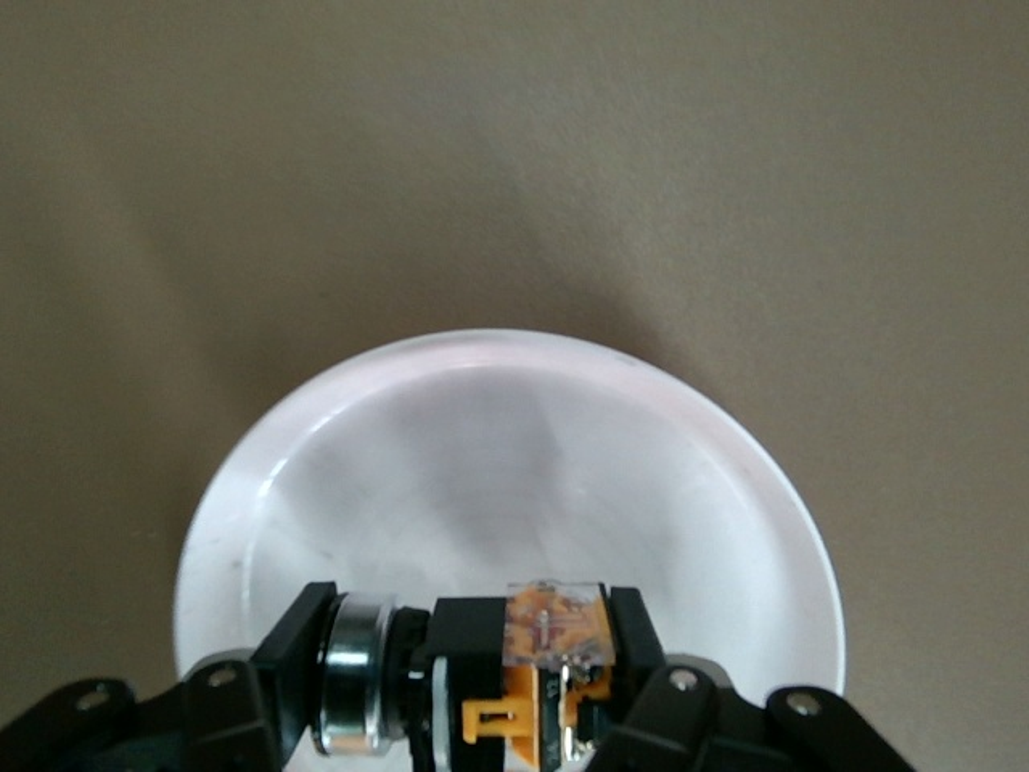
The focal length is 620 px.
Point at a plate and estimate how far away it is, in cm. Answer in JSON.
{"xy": [467, 462], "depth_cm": 18.0}
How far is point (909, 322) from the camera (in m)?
0.17
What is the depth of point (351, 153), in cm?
17.2
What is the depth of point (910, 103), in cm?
16.0
